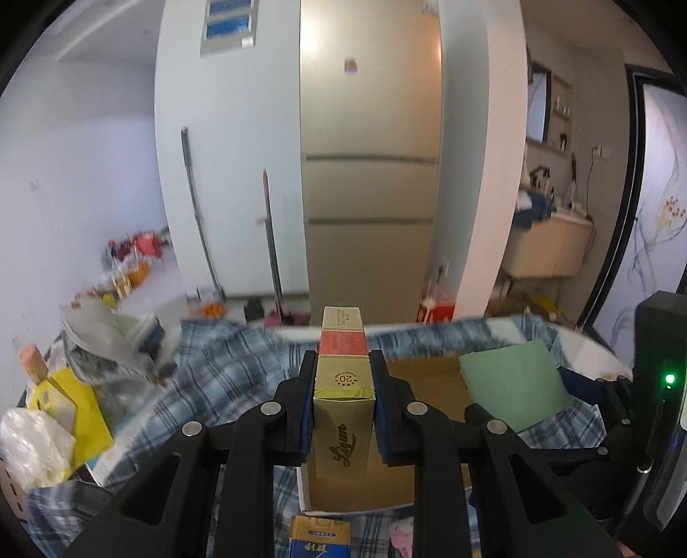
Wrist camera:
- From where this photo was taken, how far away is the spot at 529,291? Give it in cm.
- That's 185.1 cm.
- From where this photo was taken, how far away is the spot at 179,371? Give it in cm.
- That's 28.8 cm.
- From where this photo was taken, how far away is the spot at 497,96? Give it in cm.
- That's 75.8 cm.
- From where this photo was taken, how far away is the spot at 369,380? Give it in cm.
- That's 9.6 cm.
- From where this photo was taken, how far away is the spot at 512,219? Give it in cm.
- That's 108.5 cm.
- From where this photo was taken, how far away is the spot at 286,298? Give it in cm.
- That's 170.6 cm.
